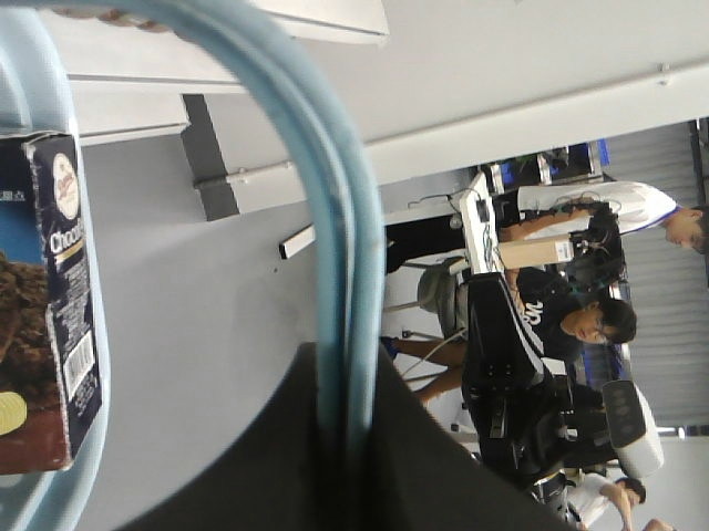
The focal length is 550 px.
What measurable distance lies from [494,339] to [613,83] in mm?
1036

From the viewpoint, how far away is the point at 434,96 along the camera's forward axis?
52.32 inches

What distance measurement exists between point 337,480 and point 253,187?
151.4 centimetres

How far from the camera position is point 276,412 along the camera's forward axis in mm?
86

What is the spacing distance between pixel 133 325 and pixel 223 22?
4.492 ft

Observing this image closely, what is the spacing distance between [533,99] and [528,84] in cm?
3.4

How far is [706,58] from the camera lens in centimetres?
113.4

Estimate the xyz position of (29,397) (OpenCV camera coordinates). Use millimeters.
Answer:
(-122, 60, 214)

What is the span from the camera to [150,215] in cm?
143.8

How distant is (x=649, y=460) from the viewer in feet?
1.16

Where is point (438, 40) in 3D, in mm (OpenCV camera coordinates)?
(223, -476, 1283)

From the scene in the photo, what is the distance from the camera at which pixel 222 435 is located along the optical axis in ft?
5.20

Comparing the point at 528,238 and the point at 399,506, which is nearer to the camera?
the point at 399,506

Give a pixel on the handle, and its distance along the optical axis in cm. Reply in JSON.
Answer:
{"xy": [334, 221], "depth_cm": 8.7}

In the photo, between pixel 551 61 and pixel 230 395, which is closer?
pixel 551 61

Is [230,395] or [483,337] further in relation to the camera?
[230,395]

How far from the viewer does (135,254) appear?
1.37 metres

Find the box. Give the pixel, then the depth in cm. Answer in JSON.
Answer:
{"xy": [44, 321], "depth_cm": 20.9}

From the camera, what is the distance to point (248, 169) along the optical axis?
1.56m
